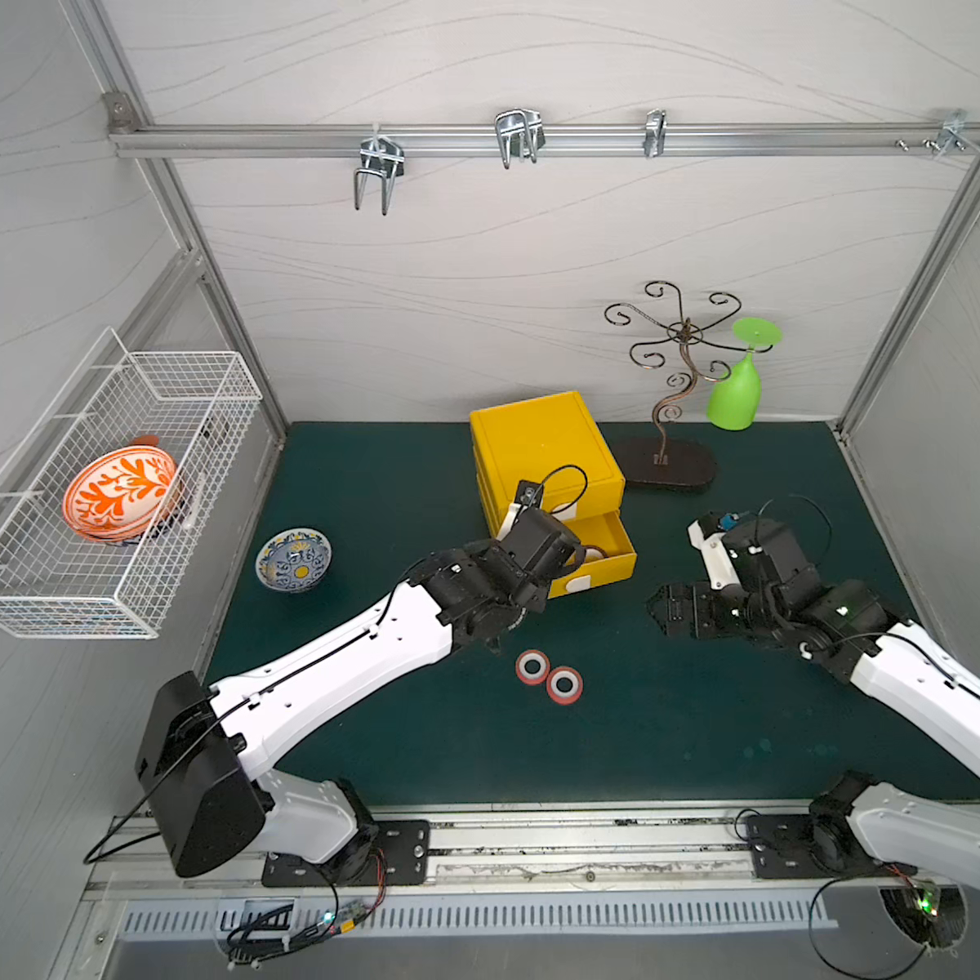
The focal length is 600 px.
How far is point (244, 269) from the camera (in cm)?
99.9
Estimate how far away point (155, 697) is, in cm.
43.2
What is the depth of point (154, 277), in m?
0.885
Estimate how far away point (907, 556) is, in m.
1.093
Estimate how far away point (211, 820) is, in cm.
39.3
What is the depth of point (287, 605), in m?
0.969
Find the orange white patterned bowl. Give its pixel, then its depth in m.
(120, 494), 0.684 m
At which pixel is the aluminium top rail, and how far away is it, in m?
(899, 139), 0.804 m
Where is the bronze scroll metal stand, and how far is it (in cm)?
(657, 460), 115.4 cm
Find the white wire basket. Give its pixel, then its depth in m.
(99, 518), 0.658 m
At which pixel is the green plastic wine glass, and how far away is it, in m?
(734, 391), 0.966 m
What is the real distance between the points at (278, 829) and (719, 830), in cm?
56.0
